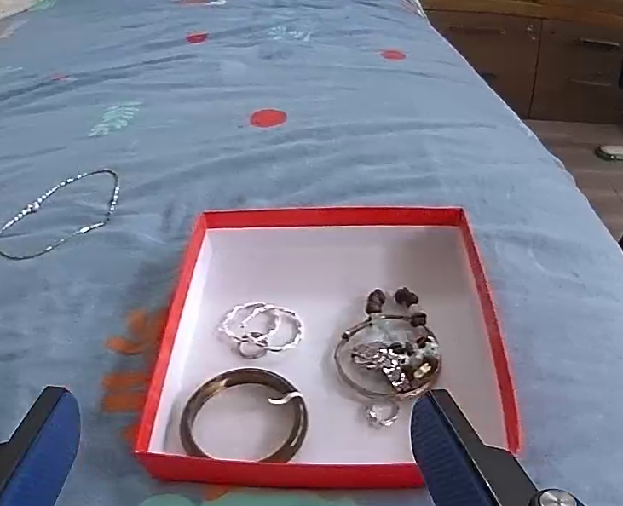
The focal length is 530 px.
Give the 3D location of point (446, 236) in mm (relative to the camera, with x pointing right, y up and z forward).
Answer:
(104, 13, 398)

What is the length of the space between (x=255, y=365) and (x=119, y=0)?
4.008 ft

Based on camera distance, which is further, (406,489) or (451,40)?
(451,40)

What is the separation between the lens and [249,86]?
700 mm

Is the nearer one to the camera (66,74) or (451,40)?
(66,74)

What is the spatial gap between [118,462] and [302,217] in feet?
0.73

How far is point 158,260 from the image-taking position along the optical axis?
1.354 ft

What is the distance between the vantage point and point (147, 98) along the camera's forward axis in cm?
68.3

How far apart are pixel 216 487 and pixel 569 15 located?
177.7 cm

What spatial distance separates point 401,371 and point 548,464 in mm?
110

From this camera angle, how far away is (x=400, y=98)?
25.72 inches

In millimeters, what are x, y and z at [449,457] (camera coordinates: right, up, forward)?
(28, -40, 97)

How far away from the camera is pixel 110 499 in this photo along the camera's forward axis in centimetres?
26.1

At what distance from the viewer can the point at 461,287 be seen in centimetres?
36.9

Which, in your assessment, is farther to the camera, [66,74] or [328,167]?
[66,74]

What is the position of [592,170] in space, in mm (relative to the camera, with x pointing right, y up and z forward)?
(894, 255, 1476)

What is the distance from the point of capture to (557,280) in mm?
384

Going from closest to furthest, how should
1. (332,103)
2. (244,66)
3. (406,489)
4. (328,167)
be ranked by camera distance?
(406,489) → (328,167) → (332,103) → (244,66)

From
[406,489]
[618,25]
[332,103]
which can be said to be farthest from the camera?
[618,25]

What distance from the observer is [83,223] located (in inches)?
17.82

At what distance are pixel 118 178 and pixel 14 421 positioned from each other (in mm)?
295

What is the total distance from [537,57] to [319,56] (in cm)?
114.9

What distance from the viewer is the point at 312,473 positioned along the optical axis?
25.4 centimetres
